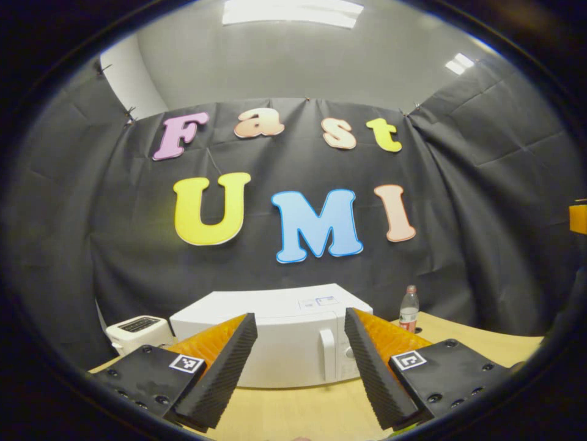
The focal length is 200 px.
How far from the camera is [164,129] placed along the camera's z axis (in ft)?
2.774

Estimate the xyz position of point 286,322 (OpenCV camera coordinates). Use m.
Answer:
(-0.014, 0.220, 0.327)

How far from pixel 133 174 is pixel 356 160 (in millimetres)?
1156

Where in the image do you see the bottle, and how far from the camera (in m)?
[409, 308], 0.486 m

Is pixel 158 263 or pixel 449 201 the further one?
pixel 449 201

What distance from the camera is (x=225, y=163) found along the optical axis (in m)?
0.828

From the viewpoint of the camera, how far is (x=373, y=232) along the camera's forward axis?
81.8cm

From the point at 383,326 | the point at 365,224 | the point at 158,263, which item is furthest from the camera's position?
the point at 365,224

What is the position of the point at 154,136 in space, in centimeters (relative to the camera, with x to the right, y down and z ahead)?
(-80.0, -55.3, 81.4)

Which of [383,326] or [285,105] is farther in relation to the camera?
[285,105]

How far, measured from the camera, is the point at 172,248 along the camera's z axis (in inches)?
26.77

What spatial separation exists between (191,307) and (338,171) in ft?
2.787

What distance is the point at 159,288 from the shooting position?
0.627 meters

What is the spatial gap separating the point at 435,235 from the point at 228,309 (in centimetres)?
99.5

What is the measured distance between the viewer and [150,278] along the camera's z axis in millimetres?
626

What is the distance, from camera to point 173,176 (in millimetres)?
774

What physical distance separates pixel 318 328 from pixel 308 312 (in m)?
0.050

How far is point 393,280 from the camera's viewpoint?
2.460 feet

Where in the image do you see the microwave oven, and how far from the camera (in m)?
(277,343), 0.318 m
